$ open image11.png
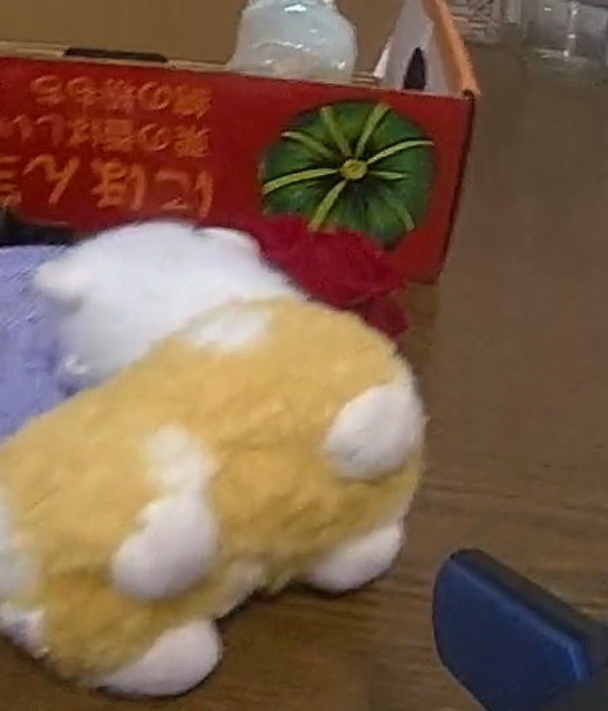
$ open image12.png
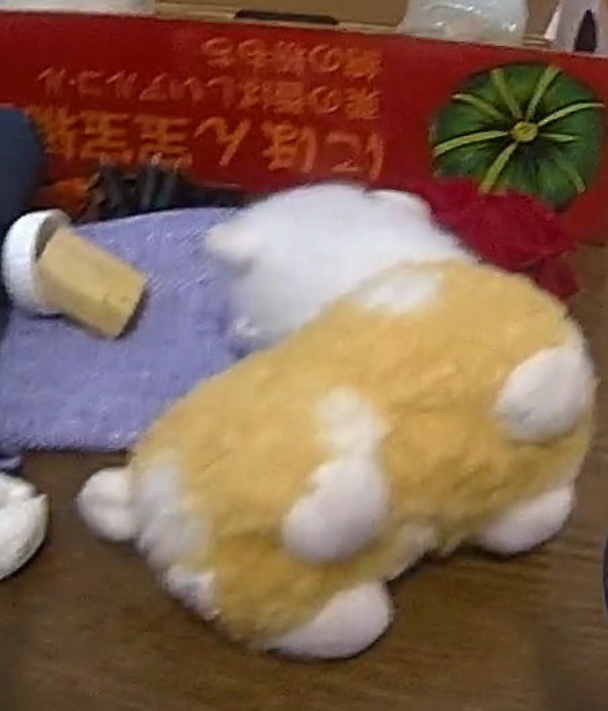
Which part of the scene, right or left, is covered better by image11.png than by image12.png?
right
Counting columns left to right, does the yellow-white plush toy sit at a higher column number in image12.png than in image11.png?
yes
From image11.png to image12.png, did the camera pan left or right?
left
